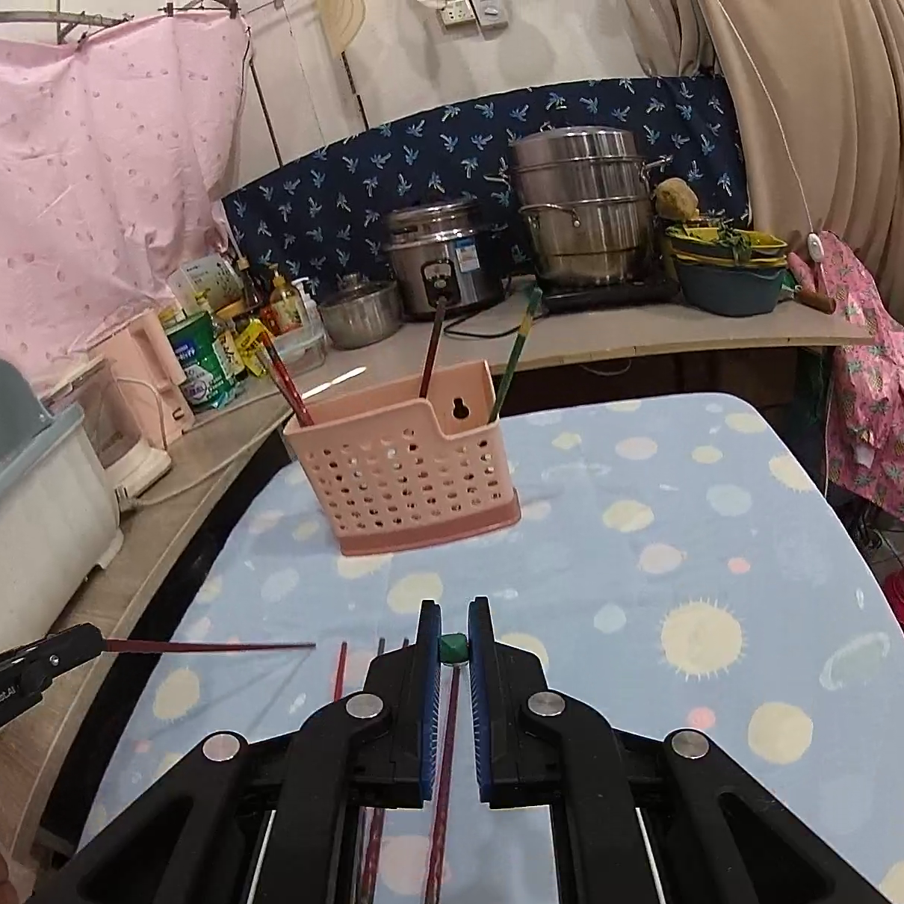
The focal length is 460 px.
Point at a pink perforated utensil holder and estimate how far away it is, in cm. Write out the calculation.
Location: (401, 473)
Edge pixels: (313, 489), (502, 440)
Span in the image = sqrt((502 - 313)**2 + (489 - 440)**2) = 195 px
True span ~ 17.8 cm
Depth = focal length * true span / span in the image = 460 * 17.8 / 195 = 42.0 cm
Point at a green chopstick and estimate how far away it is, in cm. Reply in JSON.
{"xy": [521, 335], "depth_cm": 33.8}
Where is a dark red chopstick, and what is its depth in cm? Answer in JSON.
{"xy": [451, 716], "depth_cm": 29.5}
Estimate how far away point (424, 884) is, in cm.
20.0
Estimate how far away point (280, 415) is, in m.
0.687
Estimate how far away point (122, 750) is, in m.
0.305
